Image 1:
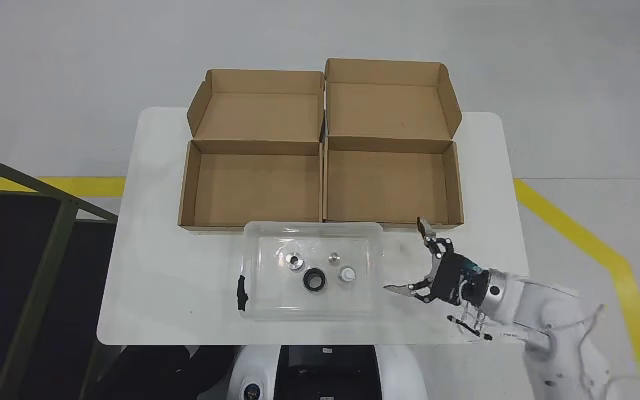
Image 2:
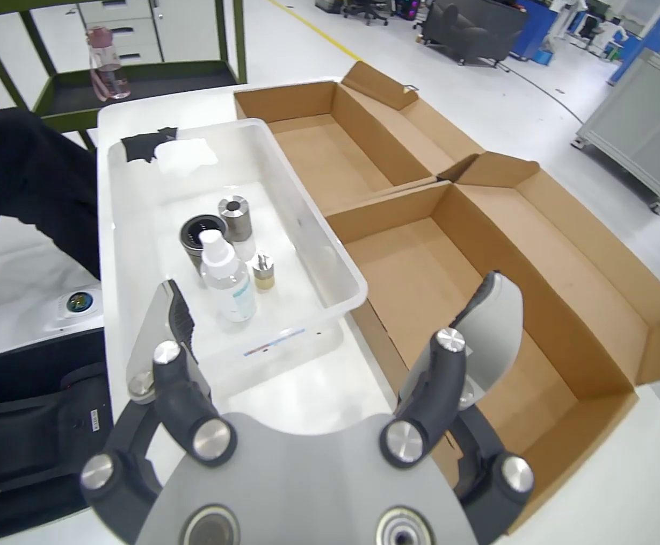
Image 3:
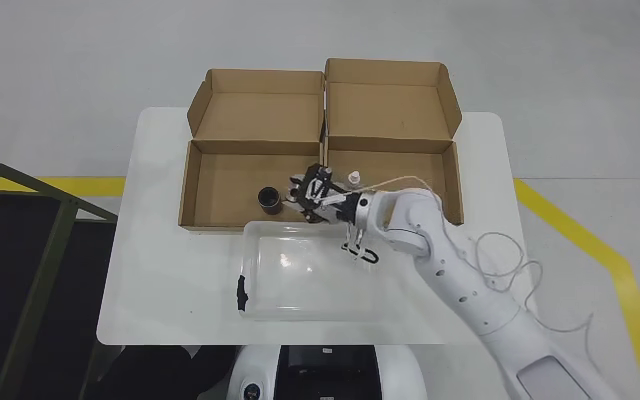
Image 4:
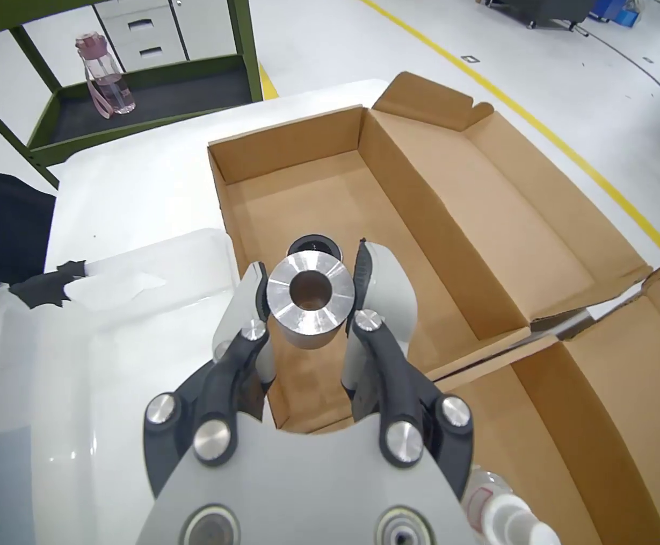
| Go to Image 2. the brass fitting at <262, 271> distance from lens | 11 inches |
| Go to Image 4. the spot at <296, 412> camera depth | 9 inches |
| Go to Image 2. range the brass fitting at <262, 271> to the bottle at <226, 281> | 3 inches |
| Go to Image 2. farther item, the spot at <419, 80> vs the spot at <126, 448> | The spot at <419, 80> |
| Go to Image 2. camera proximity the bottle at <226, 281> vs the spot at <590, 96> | The bottle at <226, 281> |
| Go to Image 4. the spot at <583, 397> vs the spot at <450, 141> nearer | The spot at <583, 397> |
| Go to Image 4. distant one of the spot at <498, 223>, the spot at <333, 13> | The spot at <333, 13> |
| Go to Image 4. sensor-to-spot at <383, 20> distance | 78 inches |
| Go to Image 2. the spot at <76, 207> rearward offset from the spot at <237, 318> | 9 inches |
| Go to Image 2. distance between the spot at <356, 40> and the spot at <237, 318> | 137 inches |
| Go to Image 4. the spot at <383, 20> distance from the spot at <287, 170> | 103 inches |
